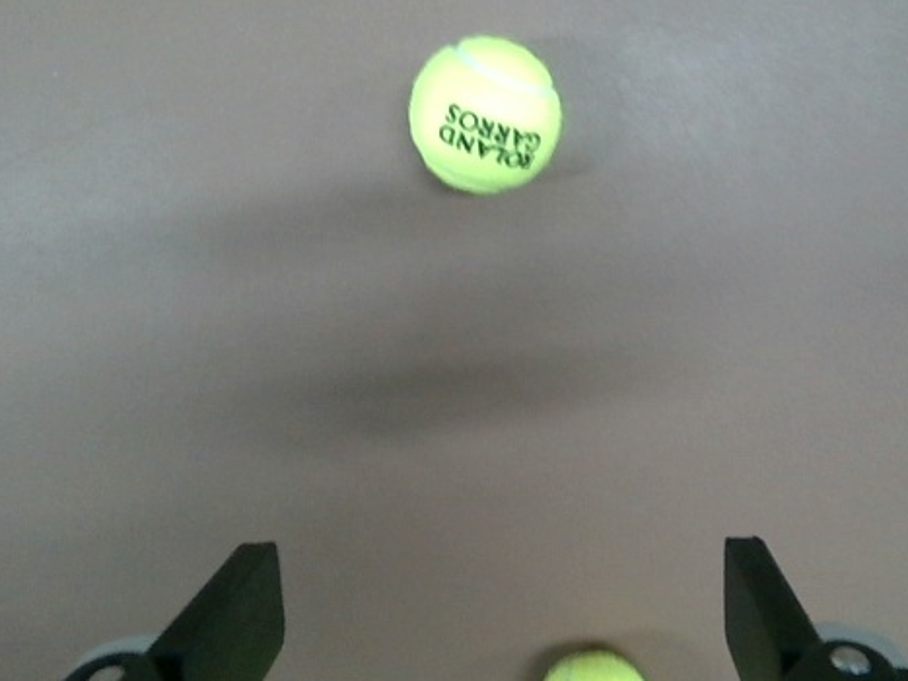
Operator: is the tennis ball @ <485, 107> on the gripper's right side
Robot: no
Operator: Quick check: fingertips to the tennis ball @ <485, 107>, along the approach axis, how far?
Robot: 0.174 m
